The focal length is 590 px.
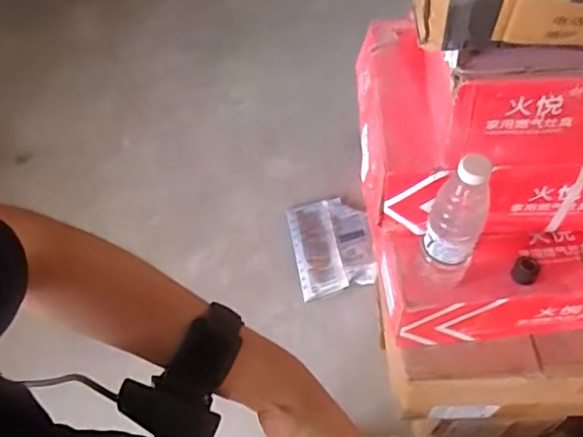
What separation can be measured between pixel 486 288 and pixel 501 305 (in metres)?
0.029

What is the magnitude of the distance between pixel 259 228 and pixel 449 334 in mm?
962

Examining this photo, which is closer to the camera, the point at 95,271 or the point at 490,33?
the point at 95,271

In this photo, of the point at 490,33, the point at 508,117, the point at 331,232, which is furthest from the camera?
the point at 331,232

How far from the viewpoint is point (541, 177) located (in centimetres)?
70.3

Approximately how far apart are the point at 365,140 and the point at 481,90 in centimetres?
23.4

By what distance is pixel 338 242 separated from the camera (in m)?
1.571

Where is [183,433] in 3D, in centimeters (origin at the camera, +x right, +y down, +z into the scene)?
(-7.3, 14.7, 40.5)

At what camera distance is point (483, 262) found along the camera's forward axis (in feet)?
2.541

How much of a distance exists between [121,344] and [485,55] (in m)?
0.442

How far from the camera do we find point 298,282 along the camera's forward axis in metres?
1.588

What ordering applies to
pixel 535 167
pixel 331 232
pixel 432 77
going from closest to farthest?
pixel 535 167 → pixel 432 77 → pixel 331 232

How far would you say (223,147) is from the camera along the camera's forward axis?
1877 mm

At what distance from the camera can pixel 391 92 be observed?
2.556 feet

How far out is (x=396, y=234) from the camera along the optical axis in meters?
0.794

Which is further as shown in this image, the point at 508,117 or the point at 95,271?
the point at 508,117

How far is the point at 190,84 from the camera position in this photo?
1.920 m

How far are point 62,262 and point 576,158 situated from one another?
1.843ft

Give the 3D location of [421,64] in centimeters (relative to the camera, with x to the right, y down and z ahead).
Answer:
(17.9, -21.1, 81.6)

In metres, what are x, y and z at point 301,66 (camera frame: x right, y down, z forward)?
(0.032, -0.490, 1.914)

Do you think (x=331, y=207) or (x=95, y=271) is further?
(x=331, y=207)

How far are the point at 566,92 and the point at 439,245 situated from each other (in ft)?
0.677

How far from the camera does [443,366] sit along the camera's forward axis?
0.831 metres
